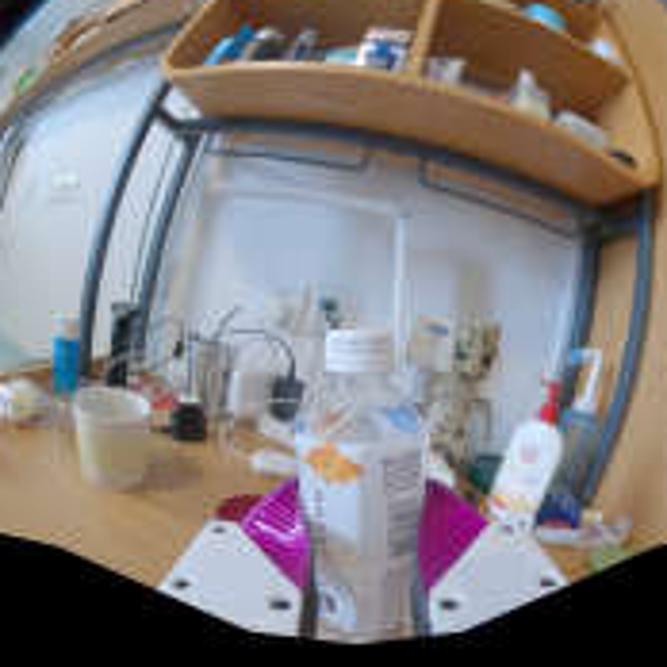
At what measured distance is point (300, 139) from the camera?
1.661 ft

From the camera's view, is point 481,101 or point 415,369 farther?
point 415,369

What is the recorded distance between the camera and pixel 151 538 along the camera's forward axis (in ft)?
0.698

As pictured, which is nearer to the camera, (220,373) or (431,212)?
(220,373)

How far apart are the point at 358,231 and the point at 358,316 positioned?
0.153m

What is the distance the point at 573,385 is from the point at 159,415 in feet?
2.346

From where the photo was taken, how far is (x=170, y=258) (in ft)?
2.050

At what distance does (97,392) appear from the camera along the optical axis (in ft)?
0.977

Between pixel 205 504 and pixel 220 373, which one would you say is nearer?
pixel 205 504

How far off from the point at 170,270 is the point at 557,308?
77.8cm

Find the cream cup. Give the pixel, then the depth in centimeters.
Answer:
[113, 435], 24.3 centimeters

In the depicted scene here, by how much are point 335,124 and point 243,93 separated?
0.525 ft

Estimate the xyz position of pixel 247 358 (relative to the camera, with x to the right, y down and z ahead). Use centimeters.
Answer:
(-16.1, 4.6, 61.0)

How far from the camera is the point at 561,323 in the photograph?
21.22 inches

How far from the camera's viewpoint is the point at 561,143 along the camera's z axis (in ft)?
1.051

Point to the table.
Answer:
(24, 496)

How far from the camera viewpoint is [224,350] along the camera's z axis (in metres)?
0.502

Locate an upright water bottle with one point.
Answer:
[362, 481]

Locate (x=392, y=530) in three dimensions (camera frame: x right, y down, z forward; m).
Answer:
(0.019, 0.067, 0.098)

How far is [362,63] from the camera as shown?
35.2 cm
